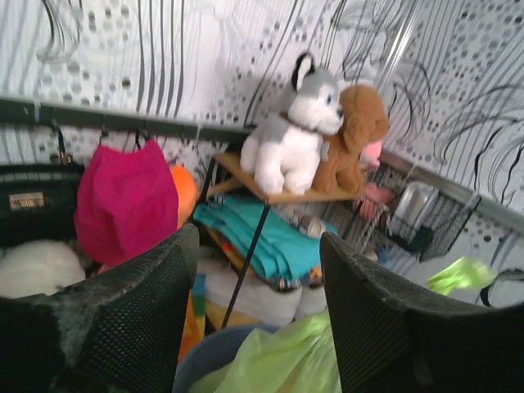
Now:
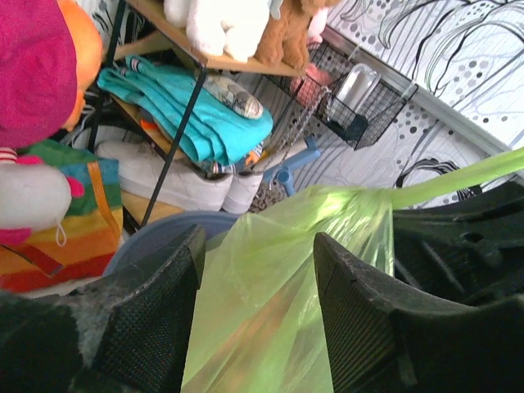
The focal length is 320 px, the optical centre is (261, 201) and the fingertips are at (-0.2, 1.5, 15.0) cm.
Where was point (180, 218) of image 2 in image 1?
[248, 328]
